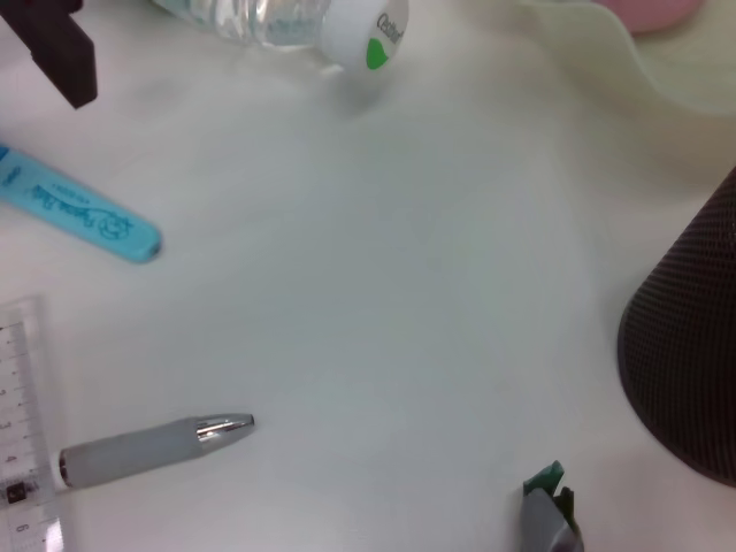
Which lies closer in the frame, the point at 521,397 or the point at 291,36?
the point at 521,397

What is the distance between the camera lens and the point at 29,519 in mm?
197

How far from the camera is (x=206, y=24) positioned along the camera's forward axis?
26.3 centimetres

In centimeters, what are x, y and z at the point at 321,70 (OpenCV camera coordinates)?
(-2.2, -8.3, 27.9)

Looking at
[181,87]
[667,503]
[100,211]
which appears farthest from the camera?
[181,87]

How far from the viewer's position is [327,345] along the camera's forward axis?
0.748ft

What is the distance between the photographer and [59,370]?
0.738 ft

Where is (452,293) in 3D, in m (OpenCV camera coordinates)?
(0.026, 0.005, 0.236)

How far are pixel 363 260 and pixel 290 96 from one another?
0.08 meters

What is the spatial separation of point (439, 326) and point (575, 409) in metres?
0.05

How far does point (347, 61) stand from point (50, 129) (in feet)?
0.39

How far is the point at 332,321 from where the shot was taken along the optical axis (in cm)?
23.2

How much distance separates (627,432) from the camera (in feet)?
0.70

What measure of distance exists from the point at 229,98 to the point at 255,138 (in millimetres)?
22

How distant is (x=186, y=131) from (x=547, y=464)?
175 millimetres

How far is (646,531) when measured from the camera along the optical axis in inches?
7.98

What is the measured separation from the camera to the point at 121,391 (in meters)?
0.22

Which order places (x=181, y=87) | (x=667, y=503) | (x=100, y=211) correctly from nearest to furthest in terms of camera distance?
(x=667, y=503) < (x=100, y=211) < (x=181, y=87)

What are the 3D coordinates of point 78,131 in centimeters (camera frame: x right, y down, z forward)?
(-11.3, -5.5, 26.6)

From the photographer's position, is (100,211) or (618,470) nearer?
(618,470)

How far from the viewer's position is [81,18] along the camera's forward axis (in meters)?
0.29

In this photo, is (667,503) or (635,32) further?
(635,32)

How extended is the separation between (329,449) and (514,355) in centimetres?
6.6
